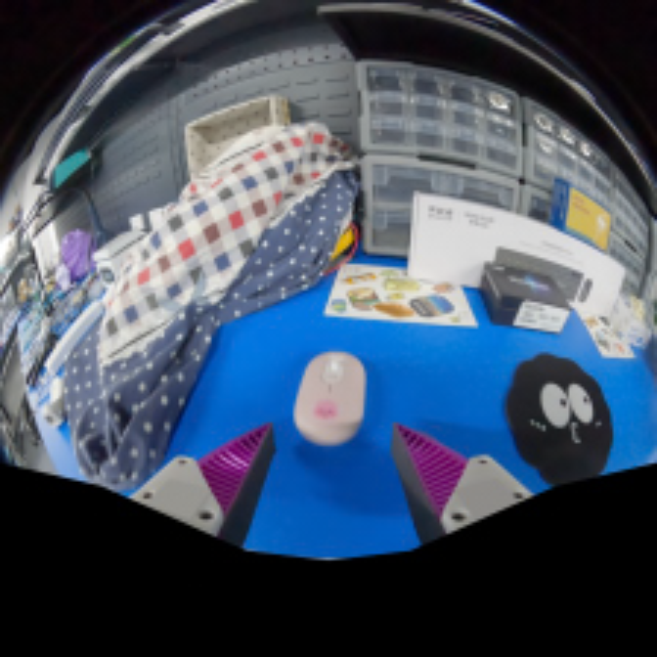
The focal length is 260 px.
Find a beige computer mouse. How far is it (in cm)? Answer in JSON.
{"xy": [329, 406], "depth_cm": 20.4}
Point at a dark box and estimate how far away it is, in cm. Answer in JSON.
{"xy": [511, 297], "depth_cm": 28.0}
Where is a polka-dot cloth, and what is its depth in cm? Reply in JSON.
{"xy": [124, 415], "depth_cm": 19.1}
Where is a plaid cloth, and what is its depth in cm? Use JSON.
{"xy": [203, 241], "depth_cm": 27.3}
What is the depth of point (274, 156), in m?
0.31
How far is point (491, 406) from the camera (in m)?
0.22
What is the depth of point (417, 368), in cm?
26.7
